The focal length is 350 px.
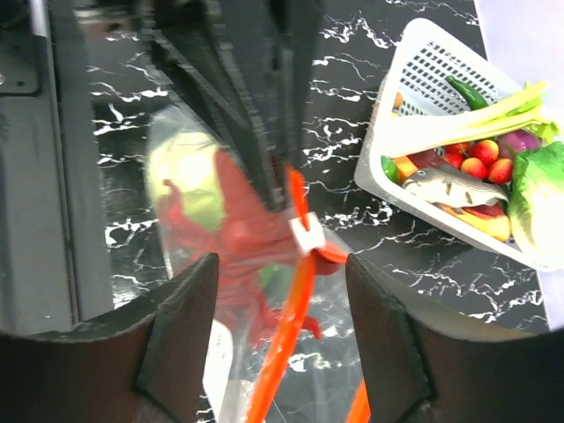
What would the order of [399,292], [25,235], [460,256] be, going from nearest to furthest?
[399,292] → [25,235] → [460,256]

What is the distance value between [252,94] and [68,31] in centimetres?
41.6

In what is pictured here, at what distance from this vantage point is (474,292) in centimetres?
57.2

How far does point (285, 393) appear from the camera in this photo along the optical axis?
428 millimetres

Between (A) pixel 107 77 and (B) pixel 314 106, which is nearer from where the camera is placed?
(A) pixel 107 77

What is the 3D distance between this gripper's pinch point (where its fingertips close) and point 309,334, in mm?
333

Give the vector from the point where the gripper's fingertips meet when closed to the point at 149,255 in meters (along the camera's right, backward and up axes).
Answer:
(-0.154, -0.245, -0.026)

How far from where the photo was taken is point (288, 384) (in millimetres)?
432

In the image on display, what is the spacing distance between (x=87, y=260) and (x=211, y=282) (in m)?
0.305

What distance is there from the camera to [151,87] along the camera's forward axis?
1.385 feet

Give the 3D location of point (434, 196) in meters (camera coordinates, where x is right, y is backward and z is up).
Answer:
(0.190, -0.438, 0.023)

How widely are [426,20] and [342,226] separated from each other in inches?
12.00

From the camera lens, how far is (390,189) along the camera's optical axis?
406 mm

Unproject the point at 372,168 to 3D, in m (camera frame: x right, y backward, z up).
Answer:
(0.101, -0.402, 0.054)

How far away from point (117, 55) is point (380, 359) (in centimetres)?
45.5

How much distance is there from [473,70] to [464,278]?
328 mm

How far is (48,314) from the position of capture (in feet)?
1.142

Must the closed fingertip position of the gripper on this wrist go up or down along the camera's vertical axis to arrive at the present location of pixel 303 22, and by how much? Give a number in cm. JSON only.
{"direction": "up", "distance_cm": 7.9}

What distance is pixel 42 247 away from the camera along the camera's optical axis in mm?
354

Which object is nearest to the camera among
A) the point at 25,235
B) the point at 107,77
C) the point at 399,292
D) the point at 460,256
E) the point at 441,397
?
the point at 441,397

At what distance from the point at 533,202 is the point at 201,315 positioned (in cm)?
50.4

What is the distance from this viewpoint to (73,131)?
1.261ft

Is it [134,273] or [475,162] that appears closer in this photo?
[134,273]

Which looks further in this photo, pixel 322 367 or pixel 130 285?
pixel 322 367

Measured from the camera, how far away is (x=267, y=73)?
0.354 feet

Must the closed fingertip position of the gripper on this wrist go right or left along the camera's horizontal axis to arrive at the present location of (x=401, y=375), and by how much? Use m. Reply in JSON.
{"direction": "right", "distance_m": 0.028}

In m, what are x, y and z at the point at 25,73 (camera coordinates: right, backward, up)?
(-0.281, -0.369, 0.153)
